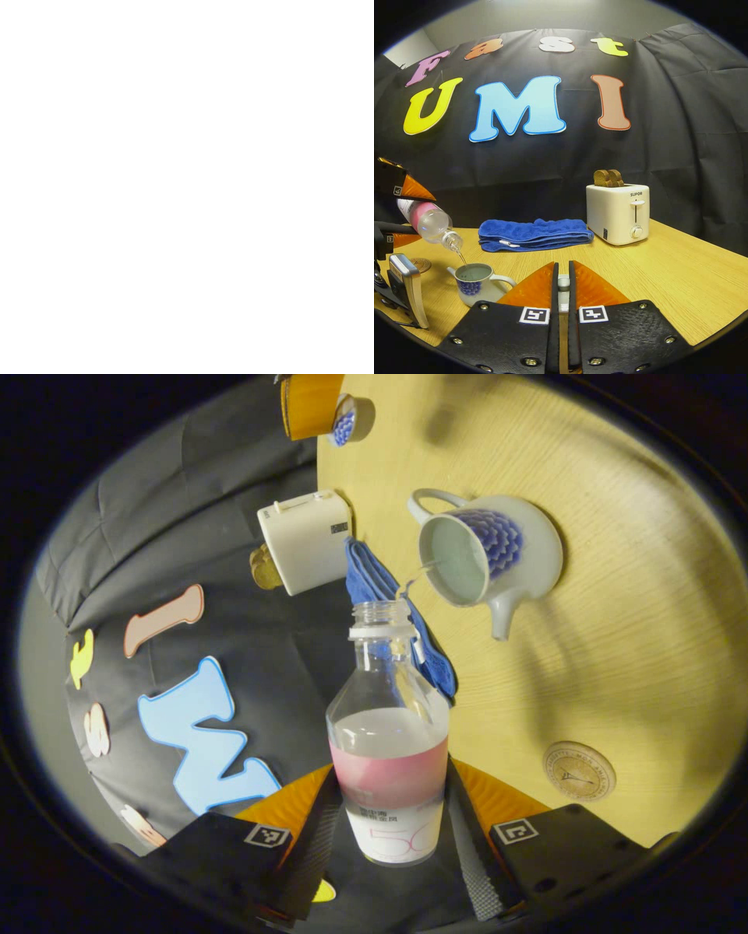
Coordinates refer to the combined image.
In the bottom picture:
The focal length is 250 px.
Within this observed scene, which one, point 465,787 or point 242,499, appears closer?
point 465,787

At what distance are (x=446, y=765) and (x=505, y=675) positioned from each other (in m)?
0.169

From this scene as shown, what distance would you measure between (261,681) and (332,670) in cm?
15.9

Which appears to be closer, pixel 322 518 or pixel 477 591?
pixel 477 591

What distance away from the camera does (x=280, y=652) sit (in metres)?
0.515

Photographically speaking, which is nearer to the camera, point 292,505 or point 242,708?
point 292,505

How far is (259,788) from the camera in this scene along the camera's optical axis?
41.4 centimetres

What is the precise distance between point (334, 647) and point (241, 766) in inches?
14.35

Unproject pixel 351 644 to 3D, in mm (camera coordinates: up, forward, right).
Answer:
(24, 540, -49)

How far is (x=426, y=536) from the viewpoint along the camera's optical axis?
0.482 ft

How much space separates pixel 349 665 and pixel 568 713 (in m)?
0.426

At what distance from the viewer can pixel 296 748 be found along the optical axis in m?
0.456

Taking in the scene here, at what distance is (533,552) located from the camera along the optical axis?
0.109 metres

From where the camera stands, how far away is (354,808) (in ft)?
0.341

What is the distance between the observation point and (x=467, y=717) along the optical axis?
355mm

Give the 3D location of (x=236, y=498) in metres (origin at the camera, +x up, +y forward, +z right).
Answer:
(0.519, 0.507, -0.410)

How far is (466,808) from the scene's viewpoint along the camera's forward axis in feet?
0.259
